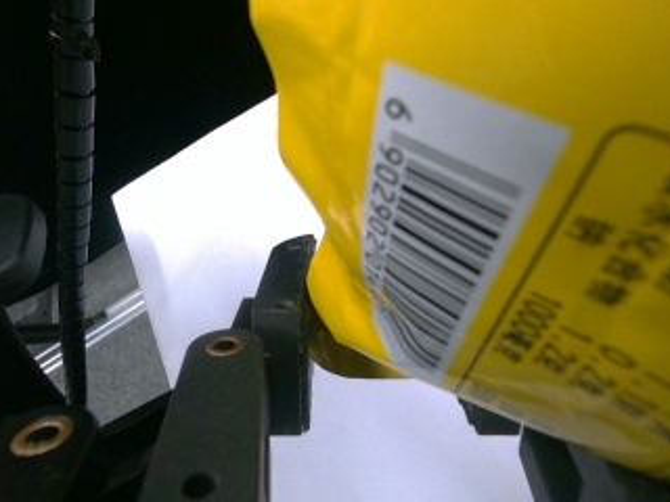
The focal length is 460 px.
Say the depth of the bag at (547, 210). Give it in inches.
=> 1.6
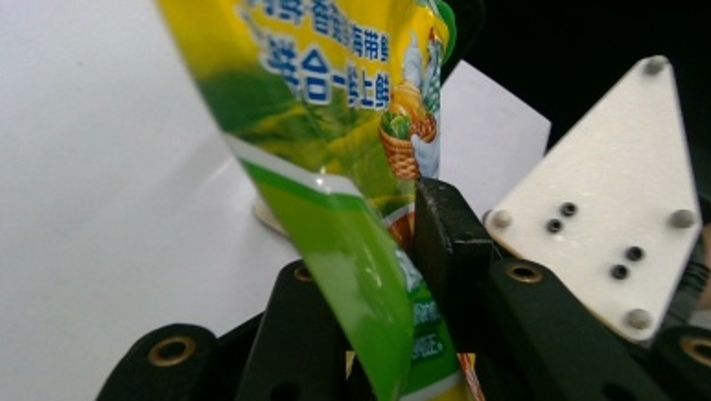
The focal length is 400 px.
Say the depth of pixel (69, 43). Give it in inches.
=> 11.4
